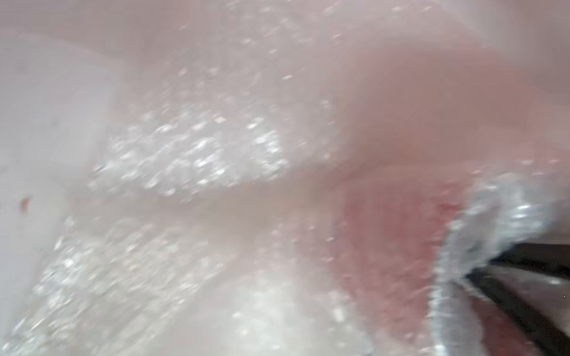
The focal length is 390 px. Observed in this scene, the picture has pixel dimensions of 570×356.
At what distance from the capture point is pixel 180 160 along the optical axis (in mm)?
207

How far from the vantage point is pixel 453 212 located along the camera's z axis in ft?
0.597

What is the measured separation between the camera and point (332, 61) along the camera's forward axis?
24.4 centimetres

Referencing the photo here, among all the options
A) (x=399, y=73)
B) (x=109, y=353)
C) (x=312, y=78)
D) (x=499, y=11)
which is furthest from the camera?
(x=499, y=11)

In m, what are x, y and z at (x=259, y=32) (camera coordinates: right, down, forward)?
(-0.016, -0.078, 0.222)

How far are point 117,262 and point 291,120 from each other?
0.404ft

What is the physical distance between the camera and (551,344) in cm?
19.1

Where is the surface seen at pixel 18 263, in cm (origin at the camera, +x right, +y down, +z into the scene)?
(-13.0, 3.9, 17.5)

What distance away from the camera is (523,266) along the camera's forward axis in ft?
0.638

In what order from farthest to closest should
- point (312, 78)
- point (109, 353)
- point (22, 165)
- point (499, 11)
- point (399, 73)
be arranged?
point (499, 11)
point (399, 73)
point (312, 78)
point (109, 353)
point (22, 165)

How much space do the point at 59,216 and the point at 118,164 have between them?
1.46 inches

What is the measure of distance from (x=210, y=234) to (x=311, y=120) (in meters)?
0.088

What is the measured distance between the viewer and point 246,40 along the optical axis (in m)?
0.219

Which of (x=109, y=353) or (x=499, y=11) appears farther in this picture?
(x=499, y=11)

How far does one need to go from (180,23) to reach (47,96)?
7.6 centimetres

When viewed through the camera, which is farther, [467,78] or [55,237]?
[467,78]

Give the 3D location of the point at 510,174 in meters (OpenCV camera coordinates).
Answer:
(0.097, -0.002, 0.185)

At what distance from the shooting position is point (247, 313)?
23.0 centimetres

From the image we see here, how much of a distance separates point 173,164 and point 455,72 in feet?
0.674

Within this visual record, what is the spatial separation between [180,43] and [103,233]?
102mm

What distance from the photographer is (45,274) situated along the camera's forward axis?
18.1 cm

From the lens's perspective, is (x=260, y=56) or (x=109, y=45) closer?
(x=109, y=45)

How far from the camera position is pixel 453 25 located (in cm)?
28.6
